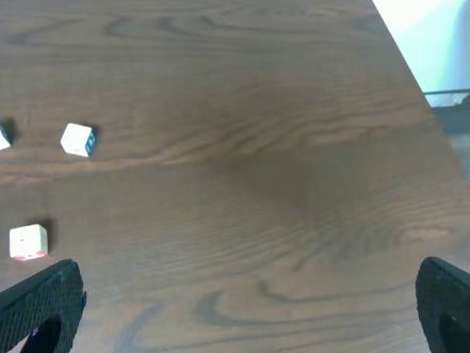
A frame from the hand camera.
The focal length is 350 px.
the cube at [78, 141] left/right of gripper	left
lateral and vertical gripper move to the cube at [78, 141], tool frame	0.22 meters left, 0.09 meters down
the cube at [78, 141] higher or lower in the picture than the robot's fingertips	higher
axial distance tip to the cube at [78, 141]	0.34 meters
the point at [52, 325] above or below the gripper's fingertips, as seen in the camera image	below
